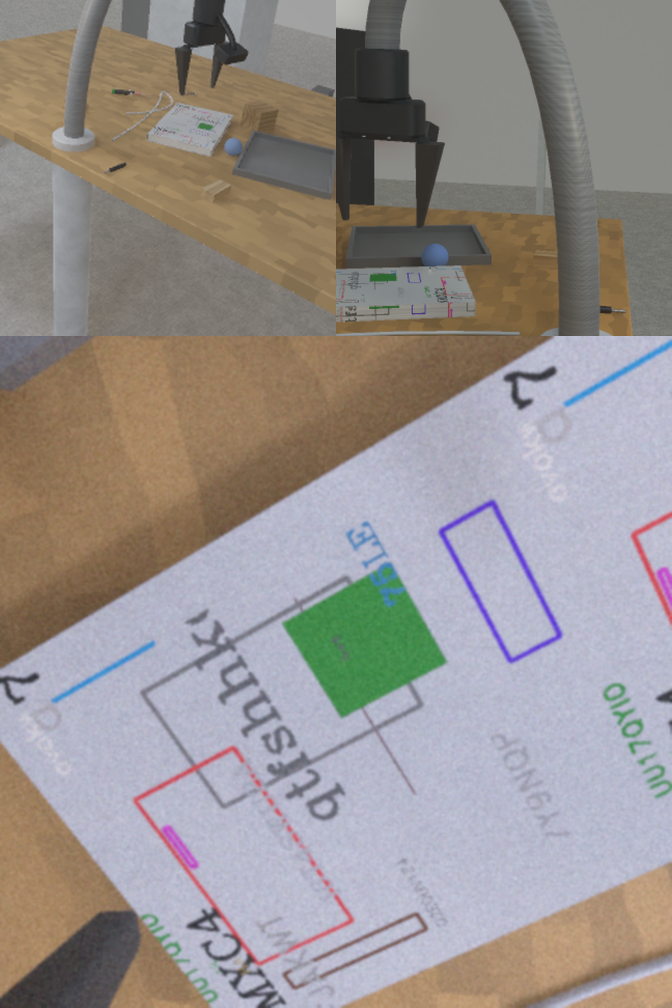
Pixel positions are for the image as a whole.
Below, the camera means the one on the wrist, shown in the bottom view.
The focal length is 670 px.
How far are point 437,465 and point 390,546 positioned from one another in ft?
0.078

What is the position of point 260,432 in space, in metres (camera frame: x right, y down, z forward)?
(-0.021, -0.068, 0.192)

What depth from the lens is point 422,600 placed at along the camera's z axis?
7.17 inches

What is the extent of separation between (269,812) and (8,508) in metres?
0.119

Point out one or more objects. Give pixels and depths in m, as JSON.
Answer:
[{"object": "book", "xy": [443, 686], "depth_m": 0.189}]

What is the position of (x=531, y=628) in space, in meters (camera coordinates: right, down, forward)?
(0.054, -0.012, 0.181)

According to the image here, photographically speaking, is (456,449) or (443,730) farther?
(443,730)

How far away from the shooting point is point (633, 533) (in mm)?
170

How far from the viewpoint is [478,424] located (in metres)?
0.167

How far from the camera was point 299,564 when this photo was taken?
0.183 metres

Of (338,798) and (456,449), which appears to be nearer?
(456,449)

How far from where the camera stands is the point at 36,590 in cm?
21.5

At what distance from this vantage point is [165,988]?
257mm

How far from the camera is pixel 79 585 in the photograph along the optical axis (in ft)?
0.697

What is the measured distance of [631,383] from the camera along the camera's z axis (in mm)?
159

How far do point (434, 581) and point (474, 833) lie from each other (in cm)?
7.9

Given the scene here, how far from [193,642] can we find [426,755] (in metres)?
0.075
